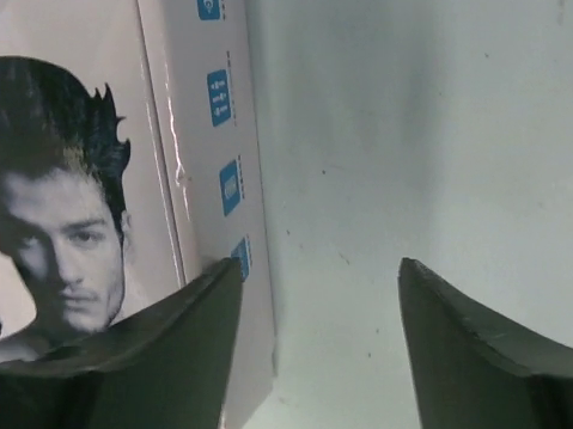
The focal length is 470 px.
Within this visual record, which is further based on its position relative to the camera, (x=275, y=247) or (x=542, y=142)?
(x=275, y=247)

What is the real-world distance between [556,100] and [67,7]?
5.84 inches

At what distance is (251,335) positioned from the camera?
0.625ft

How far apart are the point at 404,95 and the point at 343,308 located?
0.093 meters

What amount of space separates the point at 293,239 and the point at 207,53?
0.284ft

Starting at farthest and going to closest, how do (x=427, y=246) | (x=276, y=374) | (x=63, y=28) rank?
(x=276, y=374) > (x=427, y=246) > (x=63, y=28)

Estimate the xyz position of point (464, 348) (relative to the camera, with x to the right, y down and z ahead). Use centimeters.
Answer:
(3.2, 2.4, 8.3)

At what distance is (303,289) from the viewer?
0.682 feet

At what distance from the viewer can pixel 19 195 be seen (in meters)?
0.145

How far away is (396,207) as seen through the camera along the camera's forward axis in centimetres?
18.3

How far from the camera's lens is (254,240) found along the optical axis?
18.9cm

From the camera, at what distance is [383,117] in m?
0.173

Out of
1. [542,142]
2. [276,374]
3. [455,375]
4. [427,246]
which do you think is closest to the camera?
[455,375]

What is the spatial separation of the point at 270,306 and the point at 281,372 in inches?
1.51

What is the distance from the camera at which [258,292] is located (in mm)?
197

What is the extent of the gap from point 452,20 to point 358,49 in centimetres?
3.3

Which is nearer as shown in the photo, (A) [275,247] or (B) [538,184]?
(B) [538,184]

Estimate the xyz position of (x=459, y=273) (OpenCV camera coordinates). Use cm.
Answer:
(6.9, 2.3, 18.4)

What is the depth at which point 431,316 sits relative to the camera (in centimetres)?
10.8

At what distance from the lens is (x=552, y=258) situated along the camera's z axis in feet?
0.563

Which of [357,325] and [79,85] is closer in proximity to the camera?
[79,85]

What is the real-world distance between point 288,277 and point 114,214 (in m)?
0.090

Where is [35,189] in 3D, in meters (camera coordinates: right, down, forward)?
(-0.072, -0.007, 0.142)
